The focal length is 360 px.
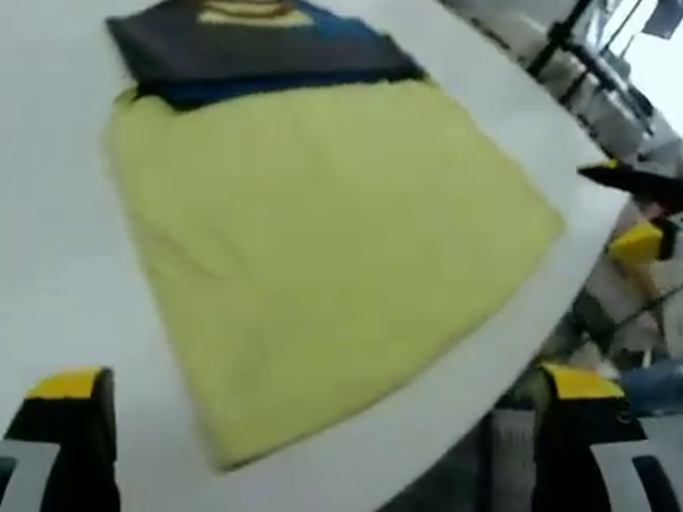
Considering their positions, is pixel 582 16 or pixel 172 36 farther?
pixel 582 16

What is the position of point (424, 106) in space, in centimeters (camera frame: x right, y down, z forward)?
(8.9, -15.6, 34.9)

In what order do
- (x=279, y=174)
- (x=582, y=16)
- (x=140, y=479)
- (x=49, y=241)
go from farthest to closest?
(x=582, y=16) > (x=279, y=174) > (x=49, y=241) > (x=140, y=479)

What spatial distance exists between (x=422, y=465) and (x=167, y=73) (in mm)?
303

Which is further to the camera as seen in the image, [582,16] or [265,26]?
[582,16]

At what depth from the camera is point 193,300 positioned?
0.159 metres

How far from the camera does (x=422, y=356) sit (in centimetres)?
19.0

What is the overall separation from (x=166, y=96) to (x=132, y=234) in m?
0.120

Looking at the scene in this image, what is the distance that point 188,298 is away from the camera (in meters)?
0.159

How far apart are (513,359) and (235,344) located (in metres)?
0.177

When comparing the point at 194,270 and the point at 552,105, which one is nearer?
the point at 194,270

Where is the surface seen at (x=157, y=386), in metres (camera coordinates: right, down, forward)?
(-0.078, 0.059, 0.134)

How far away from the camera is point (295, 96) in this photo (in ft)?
0.906

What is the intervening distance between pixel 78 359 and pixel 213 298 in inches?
2.89

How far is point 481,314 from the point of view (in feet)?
0.726

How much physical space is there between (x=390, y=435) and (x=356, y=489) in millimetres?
33

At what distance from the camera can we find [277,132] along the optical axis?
0.796 ft

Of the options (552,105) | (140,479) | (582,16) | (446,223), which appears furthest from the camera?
(582,16)

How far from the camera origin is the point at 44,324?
0.401 feet

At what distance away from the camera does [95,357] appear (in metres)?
0.127

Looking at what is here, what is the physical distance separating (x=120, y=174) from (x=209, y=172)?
0.056 metres

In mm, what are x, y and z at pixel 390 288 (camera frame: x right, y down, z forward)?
(28, 19, 207)

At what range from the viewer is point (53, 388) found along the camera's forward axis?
72 mm
